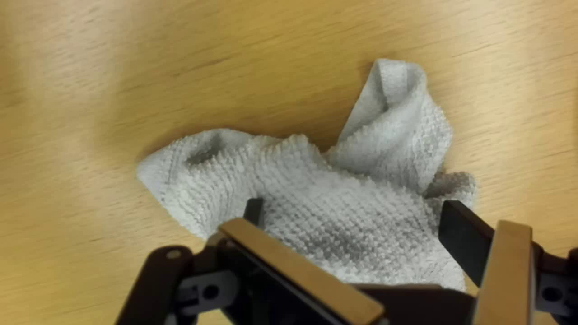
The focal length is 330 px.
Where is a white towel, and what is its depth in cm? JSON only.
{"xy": [354, 197], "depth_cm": 17.2}
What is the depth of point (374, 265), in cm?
16.9
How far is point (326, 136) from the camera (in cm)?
21.4
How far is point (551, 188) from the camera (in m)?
0.216
